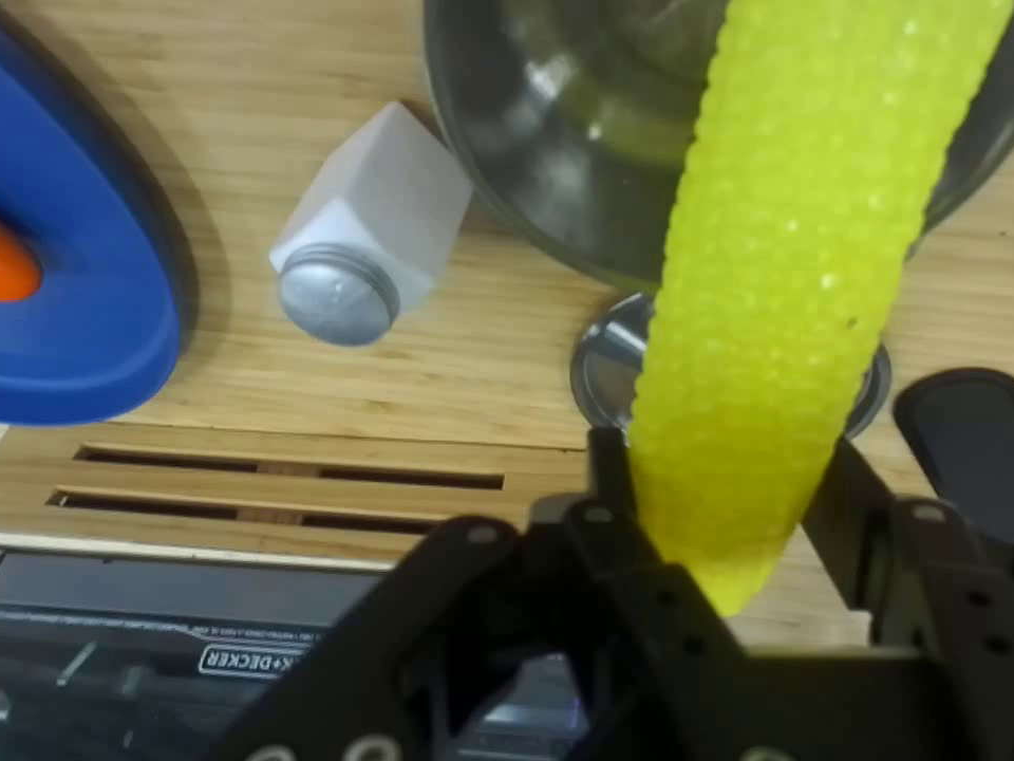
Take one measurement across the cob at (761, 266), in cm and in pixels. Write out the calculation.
Actual size: about 4.1 cm
Edges: (669, 229), (888, 317)
Size in the image = sqrt((888 - 669)^2 + (317 - 229)^2) = 236 px
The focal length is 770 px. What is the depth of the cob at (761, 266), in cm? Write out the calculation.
Distance = focal length * actual size / size in the image = 770 * 4.1 / 236 = 13.4 cm
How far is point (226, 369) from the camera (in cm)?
35.1
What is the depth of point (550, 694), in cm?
38.7
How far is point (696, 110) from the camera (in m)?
0.213
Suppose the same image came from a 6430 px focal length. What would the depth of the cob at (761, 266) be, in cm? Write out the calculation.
Distance = focal length * actual size / size in the image = 6430 * 4.1 / 236 = 111.7 cm
